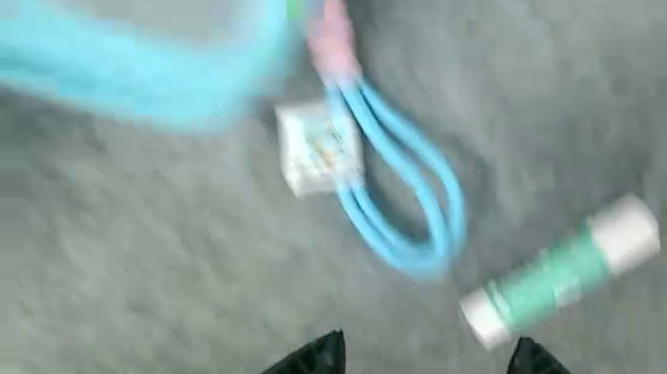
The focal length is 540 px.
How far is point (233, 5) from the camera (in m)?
0.197
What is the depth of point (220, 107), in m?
0.209
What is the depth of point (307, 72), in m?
0.205
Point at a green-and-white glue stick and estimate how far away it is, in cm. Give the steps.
Position in the image: (560, 270)
Edges: (470, 326), (654, 216)
Span in the image = √((654 - 470)² + (326 - 216)²) = 214 px
Physical span ≈ 8.9 cm
Depth = focal length × physical span / span in the image = 540 × 8.9 / 214 = 22.5 cm
